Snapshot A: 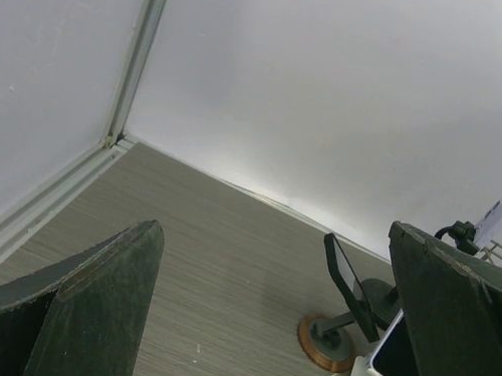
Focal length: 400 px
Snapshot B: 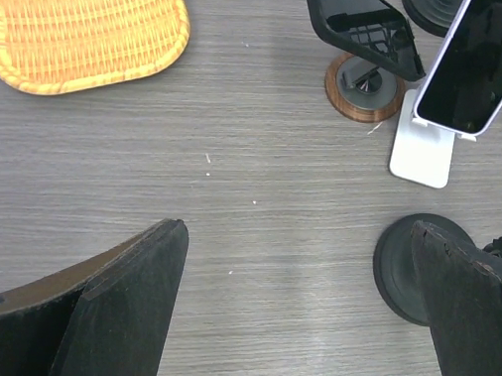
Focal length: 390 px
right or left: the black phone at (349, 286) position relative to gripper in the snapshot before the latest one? right
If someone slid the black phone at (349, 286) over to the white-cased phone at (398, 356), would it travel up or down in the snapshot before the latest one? down
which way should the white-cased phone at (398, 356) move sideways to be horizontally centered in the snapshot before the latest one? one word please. left
